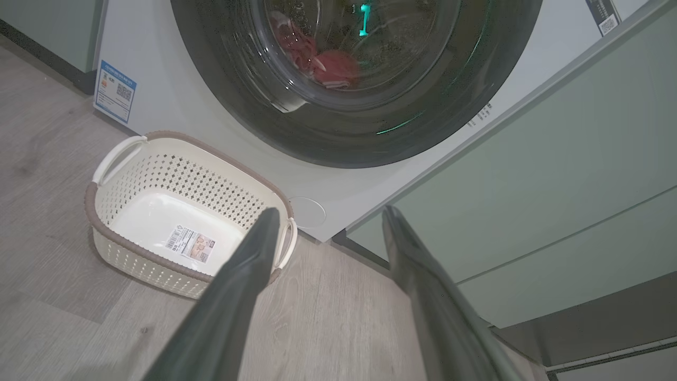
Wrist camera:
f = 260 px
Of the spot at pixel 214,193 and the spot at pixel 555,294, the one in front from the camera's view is the spot at pixel 214,193.
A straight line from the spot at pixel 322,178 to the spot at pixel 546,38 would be 452 millimetres long.
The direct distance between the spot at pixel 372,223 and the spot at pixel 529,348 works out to 1176 millimetres.
